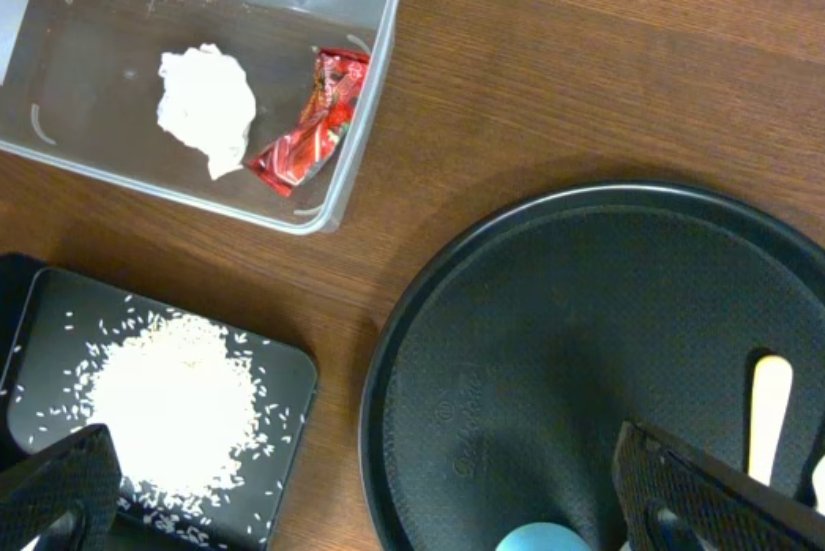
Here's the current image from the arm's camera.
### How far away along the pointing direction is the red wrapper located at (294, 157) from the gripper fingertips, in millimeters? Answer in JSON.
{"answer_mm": 302}

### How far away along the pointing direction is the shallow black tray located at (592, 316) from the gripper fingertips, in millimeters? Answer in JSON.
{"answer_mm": 247}

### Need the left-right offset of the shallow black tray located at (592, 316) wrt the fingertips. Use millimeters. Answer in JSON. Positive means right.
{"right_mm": 160}

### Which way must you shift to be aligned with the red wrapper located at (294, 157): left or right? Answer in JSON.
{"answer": "left"}

